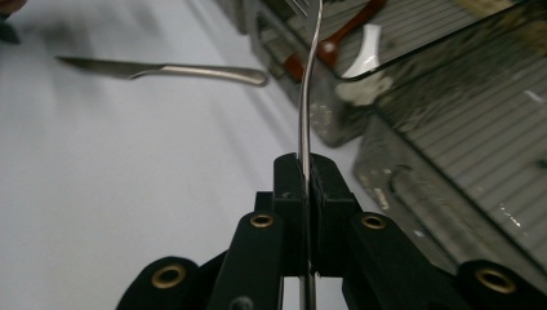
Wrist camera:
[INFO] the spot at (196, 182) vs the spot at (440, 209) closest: the spot at (440, 209)
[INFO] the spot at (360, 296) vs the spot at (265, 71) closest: the spot at (360, 296)
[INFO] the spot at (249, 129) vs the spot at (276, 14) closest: the spot at (276, 14)
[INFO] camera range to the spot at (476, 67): 0.228m
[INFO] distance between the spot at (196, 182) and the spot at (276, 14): 0.138m
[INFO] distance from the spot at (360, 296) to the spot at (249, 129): 0.190m
